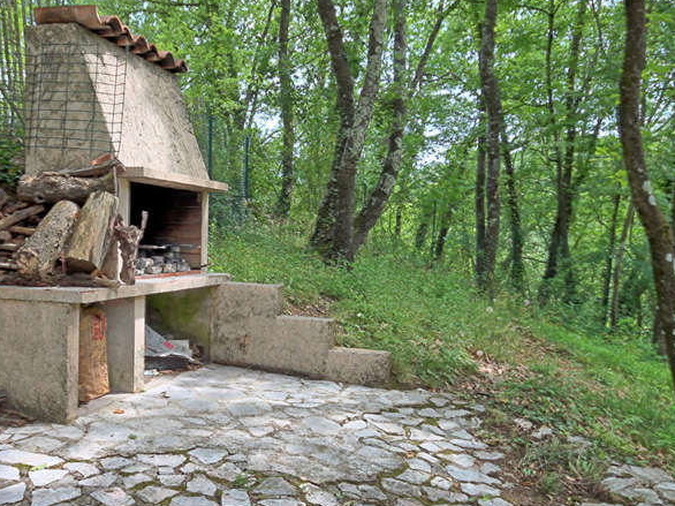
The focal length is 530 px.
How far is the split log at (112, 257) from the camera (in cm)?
394.7
